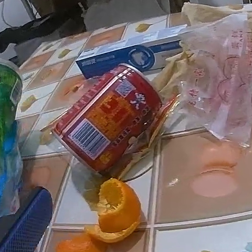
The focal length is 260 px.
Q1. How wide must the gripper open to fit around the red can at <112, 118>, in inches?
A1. 2.3 in

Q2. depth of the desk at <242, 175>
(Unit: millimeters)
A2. 196 mm

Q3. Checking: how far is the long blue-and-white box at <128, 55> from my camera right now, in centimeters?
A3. 36.4 cm

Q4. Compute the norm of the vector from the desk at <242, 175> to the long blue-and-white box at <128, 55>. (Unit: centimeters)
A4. 24.1 cm

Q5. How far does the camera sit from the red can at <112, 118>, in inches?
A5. 8.3 in

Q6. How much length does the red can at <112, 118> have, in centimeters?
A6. 8.7 cm

